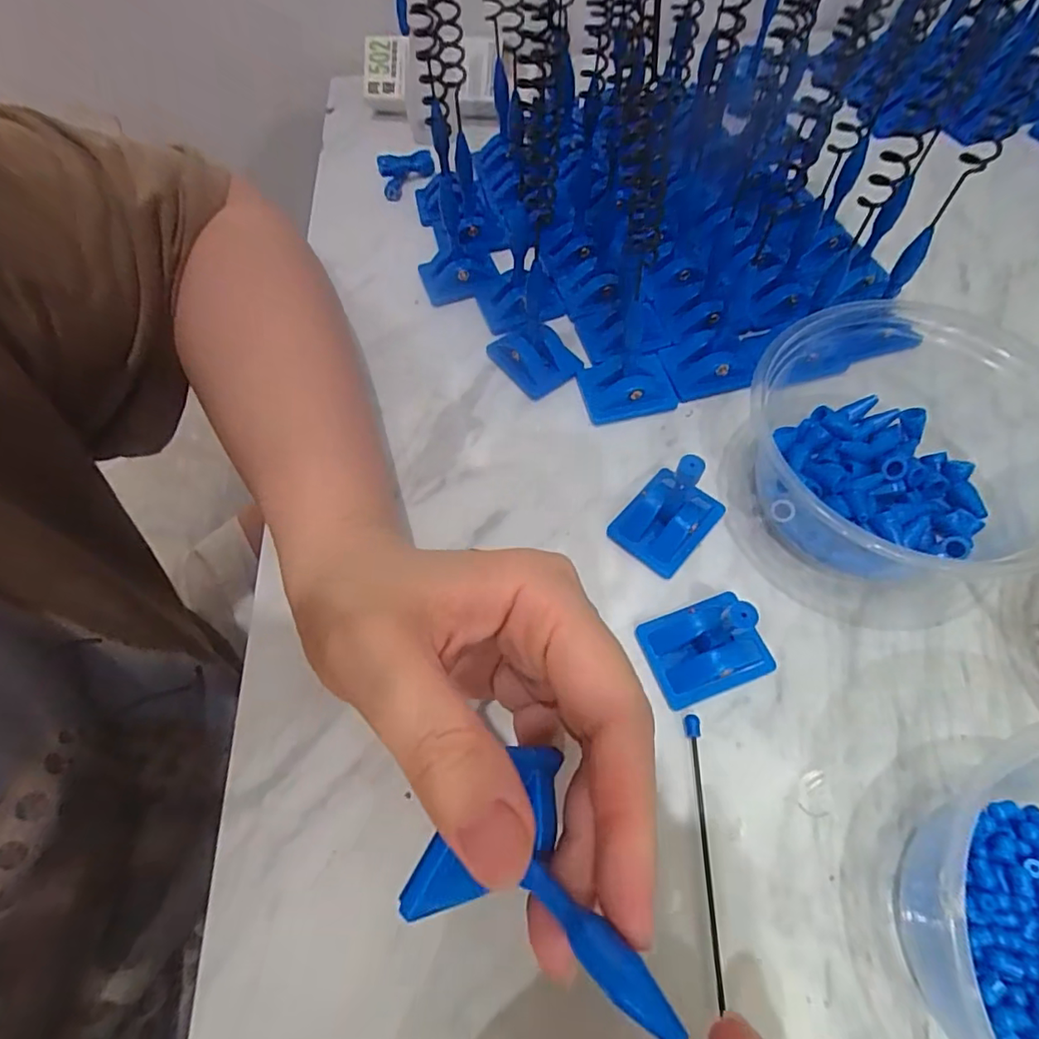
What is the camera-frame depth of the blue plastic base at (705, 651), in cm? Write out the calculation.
Edge pixels: (646, 663), (758, 616)
True size parallel to the image plane: about 4.4 cm
Size in pixels = sqrt((758 - 646)^2 + (663 - 616)^2) = 121 px
Focal length: about 540 px
Distance from the camera = focal length * true size / size in pixels = 540 * 4.4 / 121 = 19.6 cm
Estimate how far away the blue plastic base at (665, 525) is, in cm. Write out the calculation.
Edge pixels: (703, 459), (624, 551)
True size parallel to the image plane: about 5.0 cm
Size in pixels = sqrt((703 - 624)^2 + (551 - 459)^2) = 121 px
Distance from the camera = focal length * true size / size in pixels = 540 * 5.0 / 121 = 22.3 cm
